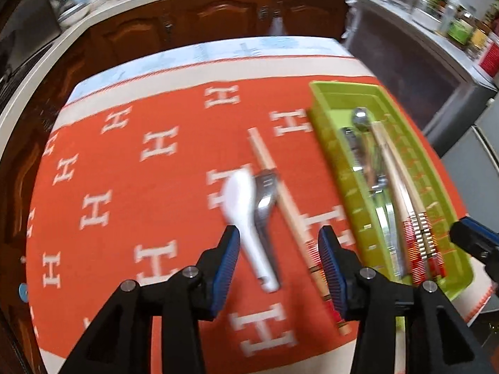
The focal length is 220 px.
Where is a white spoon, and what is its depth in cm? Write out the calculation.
Pixel: (238, 188)
Opposite edges: (233, 172), (258, 279)
Apparent size = sqrt((258 - 233)**2 + (279 - 172)**2) = 110 px
True size ~ 10.6 cm
Depth = focal length * true size / apparent size = 220 * 10.6 / 110 = 21.2 cm
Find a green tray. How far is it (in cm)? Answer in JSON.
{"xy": [334, 103], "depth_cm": 29.6}
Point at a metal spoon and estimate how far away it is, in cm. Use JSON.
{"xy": [266, 181], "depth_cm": 20.8}
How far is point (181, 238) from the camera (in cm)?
19.3
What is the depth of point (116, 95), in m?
0.289
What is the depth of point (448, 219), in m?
0.190
